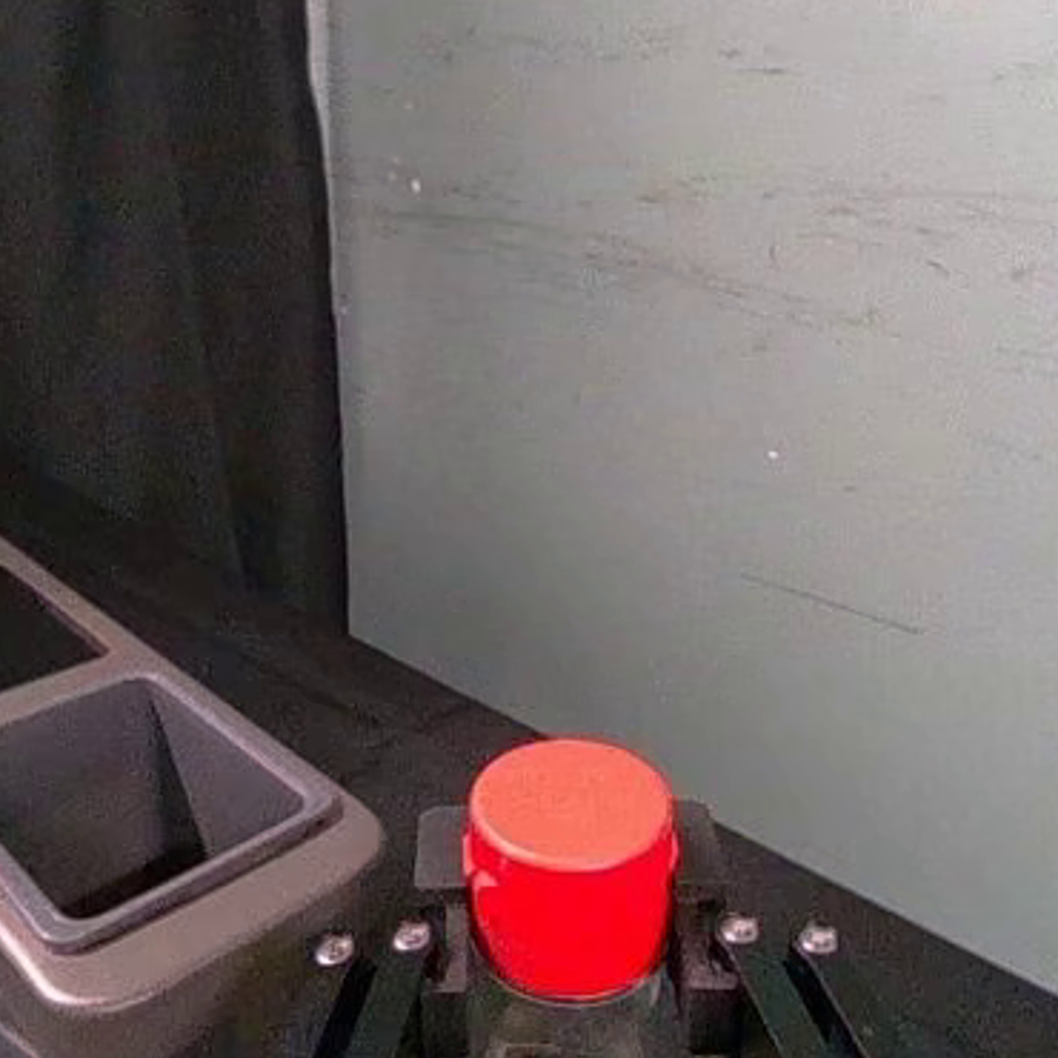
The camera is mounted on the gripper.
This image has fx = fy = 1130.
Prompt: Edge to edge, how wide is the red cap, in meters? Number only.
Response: 0.025

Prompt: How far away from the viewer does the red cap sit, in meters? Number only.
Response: 0.140

